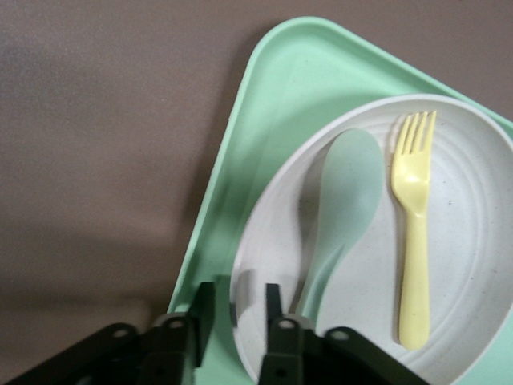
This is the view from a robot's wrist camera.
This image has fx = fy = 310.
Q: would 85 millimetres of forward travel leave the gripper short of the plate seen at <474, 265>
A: No
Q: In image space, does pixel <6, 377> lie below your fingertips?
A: Yes
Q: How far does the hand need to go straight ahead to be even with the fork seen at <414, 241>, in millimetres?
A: 15 millimetres
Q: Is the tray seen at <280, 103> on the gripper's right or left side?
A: Right
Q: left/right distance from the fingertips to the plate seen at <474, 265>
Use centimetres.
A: Right 15.1 centimetres
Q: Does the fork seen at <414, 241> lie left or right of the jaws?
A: Right
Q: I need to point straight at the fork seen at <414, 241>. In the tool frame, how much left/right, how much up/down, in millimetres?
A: Right 99 millimetres; up 35 millimetres
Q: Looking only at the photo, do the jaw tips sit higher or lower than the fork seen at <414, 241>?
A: Lower
